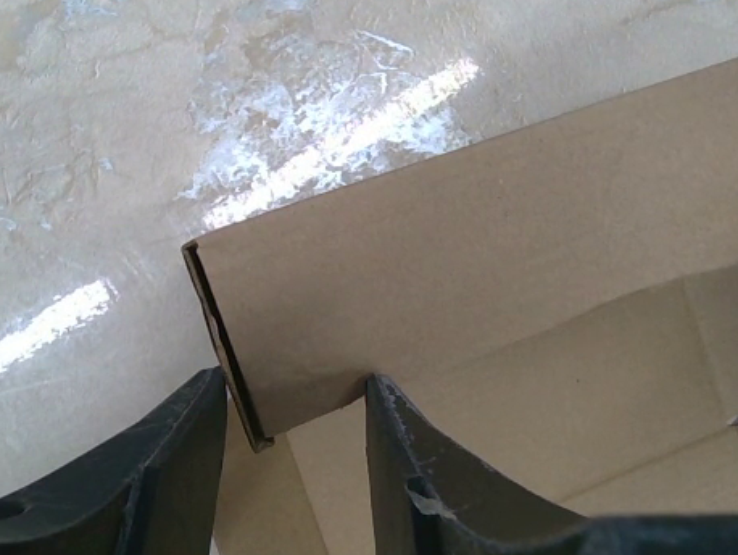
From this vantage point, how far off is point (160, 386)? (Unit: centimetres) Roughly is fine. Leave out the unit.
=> 22
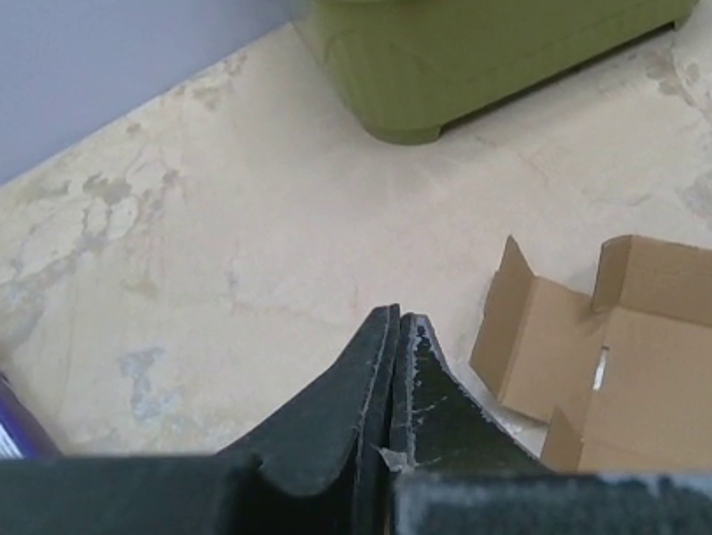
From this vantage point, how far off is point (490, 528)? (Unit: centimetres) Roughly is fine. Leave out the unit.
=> 3
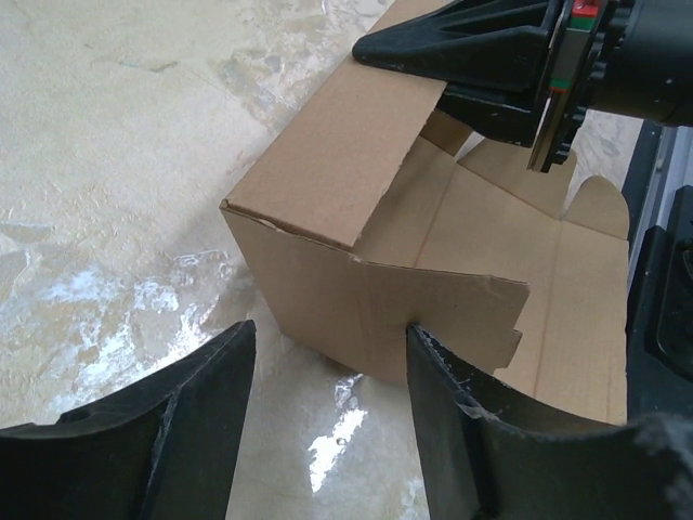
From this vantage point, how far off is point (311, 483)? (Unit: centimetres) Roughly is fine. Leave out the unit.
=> 19
